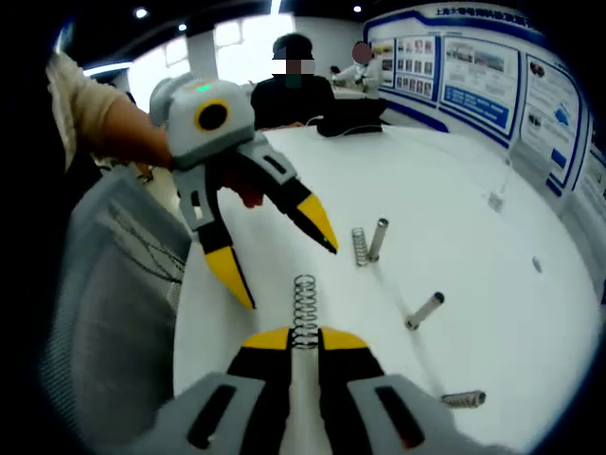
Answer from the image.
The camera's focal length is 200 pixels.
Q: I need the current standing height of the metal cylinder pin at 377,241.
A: 5.7 centimeters.
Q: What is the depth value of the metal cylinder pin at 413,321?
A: 15.8 centimeters.
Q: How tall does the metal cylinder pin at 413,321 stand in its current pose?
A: 5.8 centimeters.
